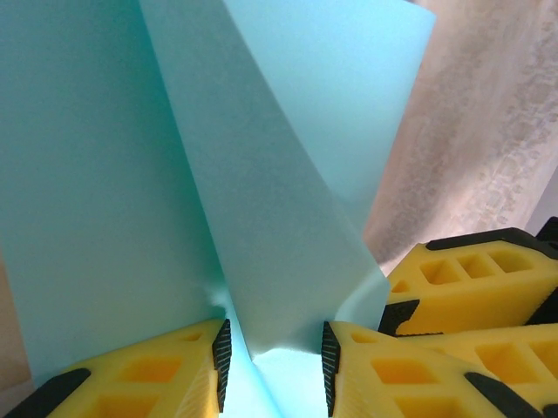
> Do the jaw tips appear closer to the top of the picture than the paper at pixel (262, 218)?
no
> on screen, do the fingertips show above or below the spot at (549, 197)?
below
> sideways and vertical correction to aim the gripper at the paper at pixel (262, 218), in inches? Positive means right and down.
(-0.1, -1.6)
